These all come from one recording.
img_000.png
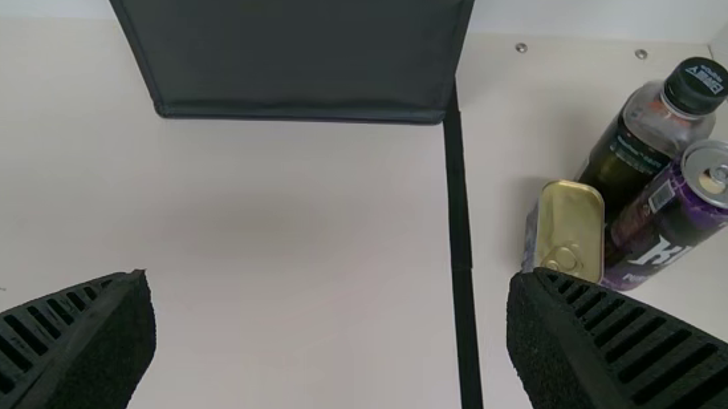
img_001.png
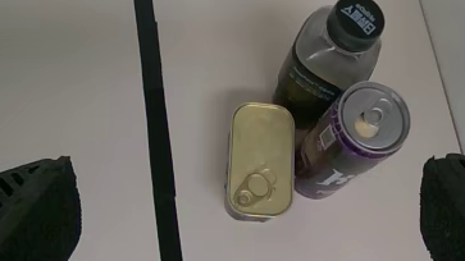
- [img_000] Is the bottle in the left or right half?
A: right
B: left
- A: right
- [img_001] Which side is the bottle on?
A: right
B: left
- A: right
